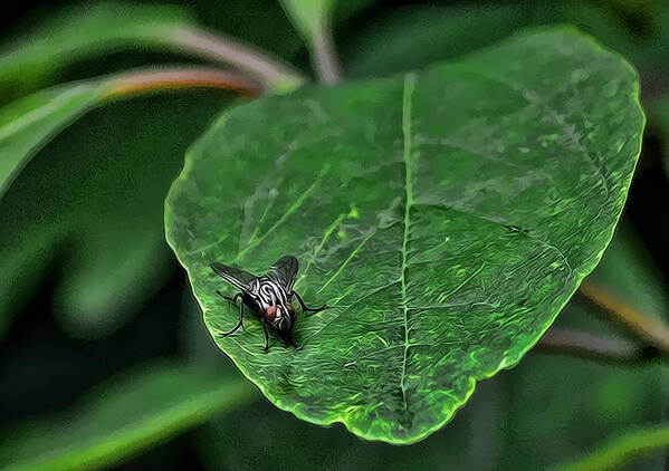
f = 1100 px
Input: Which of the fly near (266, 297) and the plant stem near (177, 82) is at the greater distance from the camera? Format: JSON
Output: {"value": "plant stem"}
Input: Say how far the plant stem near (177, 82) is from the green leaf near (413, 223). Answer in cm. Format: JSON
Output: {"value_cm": 5.5}
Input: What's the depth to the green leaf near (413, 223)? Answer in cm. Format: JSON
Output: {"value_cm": 9.7}
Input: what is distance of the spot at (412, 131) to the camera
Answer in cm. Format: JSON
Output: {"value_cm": 10.4}
